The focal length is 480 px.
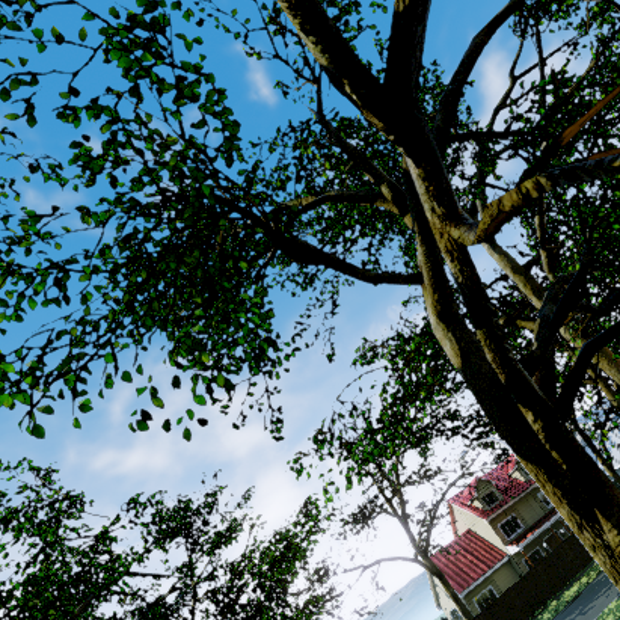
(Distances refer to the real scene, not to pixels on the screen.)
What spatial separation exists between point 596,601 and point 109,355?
29.8 m

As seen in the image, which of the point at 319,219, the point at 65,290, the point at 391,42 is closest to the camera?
the point at 391,42

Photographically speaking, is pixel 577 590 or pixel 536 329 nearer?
pixel 536 329

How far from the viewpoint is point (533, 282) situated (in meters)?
21.8

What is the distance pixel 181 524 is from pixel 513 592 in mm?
25988

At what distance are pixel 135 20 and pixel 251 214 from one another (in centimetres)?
187

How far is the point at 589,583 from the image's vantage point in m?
29.1

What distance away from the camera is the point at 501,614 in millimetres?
31618

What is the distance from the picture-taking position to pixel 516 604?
32.0m

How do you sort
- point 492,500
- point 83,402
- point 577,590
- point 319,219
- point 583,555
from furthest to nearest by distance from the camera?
point 492,500, point 583,555, point 577,590, point 319,219, point 83,402

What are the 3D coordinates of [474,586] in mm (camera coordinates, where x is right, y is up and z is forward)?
(13117, -21374, 37440)

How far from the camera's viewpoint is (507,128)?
598 cm

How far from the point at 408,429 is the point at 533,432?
2811mm

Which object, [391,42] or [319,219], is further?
[319,219]

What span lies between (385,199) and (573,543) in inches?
1518

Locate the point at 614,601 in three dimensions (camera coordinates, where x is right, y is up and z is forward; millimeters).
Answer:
(14358, -13549, 21552)

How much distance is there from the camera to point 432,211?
93.5 inches

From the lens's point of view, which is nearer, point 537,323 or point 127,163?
point 127,163

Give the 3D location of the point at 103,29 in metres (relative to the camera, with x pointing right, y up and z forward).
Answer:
(-1.39, 1.96, 3.47)

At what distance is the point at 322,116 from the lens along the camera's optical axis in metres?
7.17

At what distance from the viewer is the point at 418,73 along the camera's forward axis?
499 cm

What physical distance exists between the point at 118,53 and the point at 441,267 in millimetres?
3426

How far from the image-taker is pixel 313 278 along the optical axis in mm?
29266
